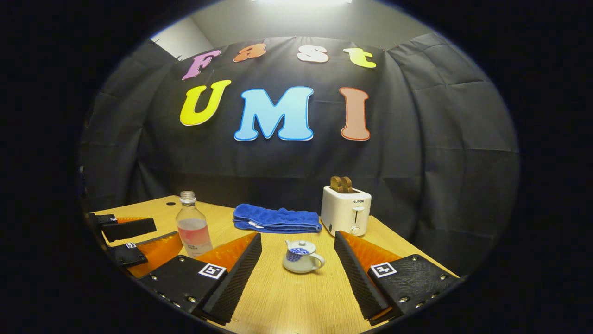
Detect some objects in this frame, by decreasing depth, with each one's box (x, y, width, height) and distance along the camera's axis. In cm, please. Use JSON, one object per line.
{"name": "blue letter M", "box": [234, 87, 79, 54], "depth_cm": 61.4}
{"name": "yellow letter U", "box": [180, 80, 51, 46], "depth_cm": 59.4}
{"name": "blue towel", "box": [233, 204, 89, 30], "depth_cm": 49.9}
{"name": "white toaster", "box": [321, 186, 51, 50], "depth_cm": 40.9}
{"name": "white and blue teapot", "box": [283, 240, 42, 33], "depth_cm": 24.5}
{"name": "clear plastic bottle", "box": [176, 191, 37, 67], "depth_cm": 18.2}

